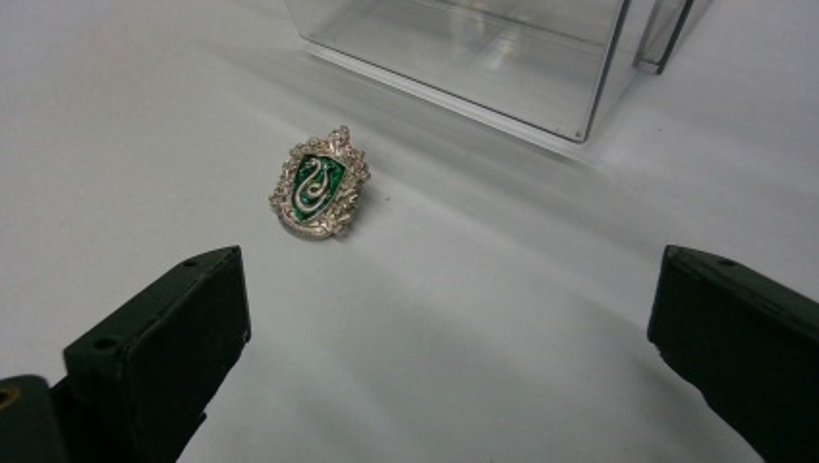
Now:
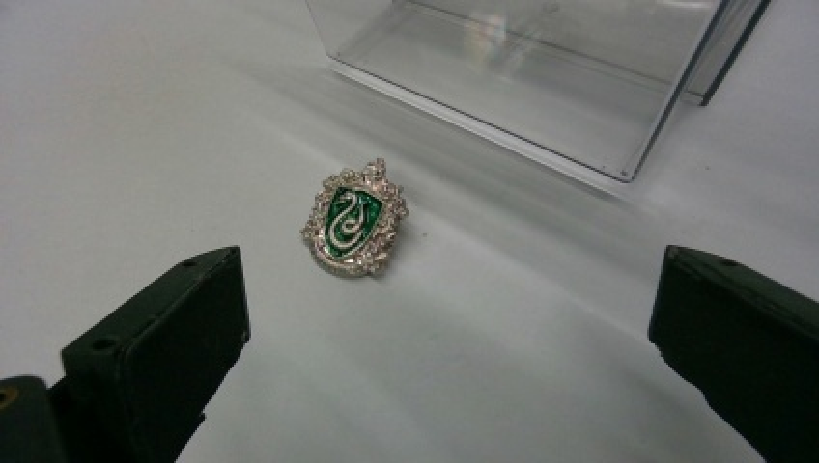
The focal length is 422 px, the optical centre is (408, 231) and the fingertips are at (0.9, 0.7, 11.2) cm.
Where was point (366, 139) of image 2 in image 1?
[334, 113]
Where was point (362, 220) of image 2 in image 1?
[325, 184]
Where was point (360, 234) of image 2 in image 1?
[324, 197]
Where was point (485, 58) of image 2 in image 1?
[451, 35]
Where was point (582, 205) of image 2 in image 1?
[540, 168]
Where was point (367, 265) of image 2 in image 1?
[331, 226]
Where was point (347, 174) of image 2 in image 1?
[313, 143]
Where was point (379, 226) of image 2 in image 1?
[342, 189]
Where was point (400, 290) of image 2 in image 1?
[364, 251]
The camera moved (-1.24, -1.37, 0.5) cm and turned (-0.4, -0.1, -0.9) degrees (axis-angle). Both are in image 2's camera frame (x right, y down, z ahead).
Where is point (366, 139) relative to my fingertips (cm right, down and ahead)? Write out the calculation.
Same point in image 1: (334, 113)
Lens distortion: small
Corrected for the turn = (334, 113) rotated by (0.4, 0.1, 0.9) degrees = (337, 109)
Parallax in y = 109 - 139 = -30 px
Pixels from centre = 109 - 231 = -122 px
Depth = (focal length * move down - pixels from centre * move ahead) / parallax = (422 * (-1.37) - (-122) * 0.5) / (-30) = (-578.14 - (-61)) / (-30) = -517.14 / (-30) = 17.2 cm
Right of the camera = (x - centre x) * depth / focal length = (366 - 408) * 17.2 / 422 = -1.7 cm
Down from the camera = (y - centre y) * depth / focal length = (139 - 231) * 17.2 / 422 = -3.7 cm
From the fingertips = (right, down, depth) - fingertips = (-1.7, -3.7, 17.2) - (0.9, 0.7, 11.2) = (-2.6, -4.4, 6.0) cm
If I closed now, would that point be between the fingertips? no
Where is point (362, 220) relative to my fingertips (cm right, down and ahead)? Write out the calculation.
Same point in image 1: (325, 184)
Lens distortion: small
Corrected for the turn = (325, 184) rotated by (0.4, 0.1, 0.9) degrees = (326, 180)
Parallax in y = 180 - 220 = -40 px
Pixels from centre = 180 - 231 = -51 px
Depth = (focal length * move down - pixels from centre * move ahead) / parallax = (422 * (-1.37) - (-51) * 0.5) / (-40) = (-578.14 - (-25.5)) / (-40) = -552.64 / (-40) = 13.8 cm
Right of the camera = (x - centre x) * depth / focal length = (362 - 408) * 13.8 / 422 = -1.5 cm
Down from the camera = (y - centre y) * depth / focal length = (220 - 231) * 13.8 / 422 = -0.4 cm
From the fingertips = (right, down, depth) - fingertips = (-1.5, -0.4, 13.8) - (0.9, 0.7, 11.2) = (-2.4, -1.1, 2.6) cm
If I closed now, would that point be between the fingertips? no
